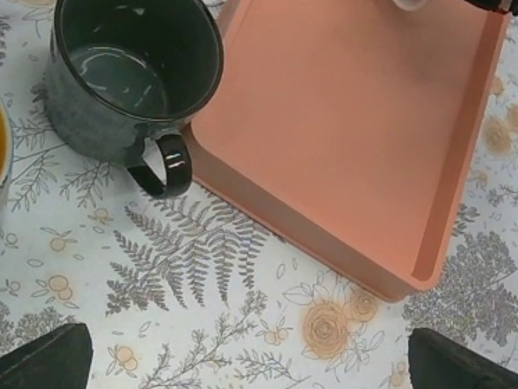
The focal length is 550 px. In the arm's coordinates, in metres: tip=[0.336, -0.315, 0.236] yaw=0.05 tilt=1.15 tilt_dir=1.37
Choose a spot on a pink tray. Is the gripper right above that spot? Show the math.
Pink tray: pixel (336, 132)
Spot straight below the gripper: (86, 364)
Gap right in the picture ≈ 0.173 m
Gap up in the picture ≈ 0.181 m
Picture right, in the arm's axes = (cos(yaw), sin(yaw)) = (cos(0.05), sin(0.05)) = (0.999, 0.050)
Picture up, in the arm's axes = (-sin(yaw), cos(yaw)) = (-0.050, 0.999)
Move = gap right × picture right + gap up × picture up = 0.173 × (0.999, 0.050) + 0.181 × (-0.050, 0.999) = (0.164, 0.189) m
Target = tip + move = (0.336, -0.315) + (0.164, 0.189) = (0.500, -0.126) m
Distance to move = √(0.164² + 0.189²) = 0.250 m
Lined up (within 0.02 m)? 0.250 ≥ 0.02, so no
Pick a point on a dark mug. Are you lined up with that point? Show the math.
Dark mug: pixel (135, 65)
Spot straight below the gripper: (86, 364)
Gap right in the picture ≈ 0.015 m
Gap up in the picture ≈ 0.196 m
Picture right, in the arm's axes = (cos(yaw), sin(yaw)) = (cos(0.05), sin(0.05)) = (0.999, 0.050)
Picture up, in the arm's axes = (-sin(yaw), cos(yaw)) = (-0.050, 0.999)
Move = gap right × picture right + gap up × picture up = 0.015 × (0.999, 0.050) + 0.196 × (-0.050, 0.999) = (0.005, 0.197) m
Target = tip + move = (0.336, -0.315) + (0.005, 0.197) = (0.341, -0.118) m
Distance to move = √(0.005² + 0.197²) = 0.197 m
Lined up (within 0.02 m)? 0.197 ≥ 0.02, so no
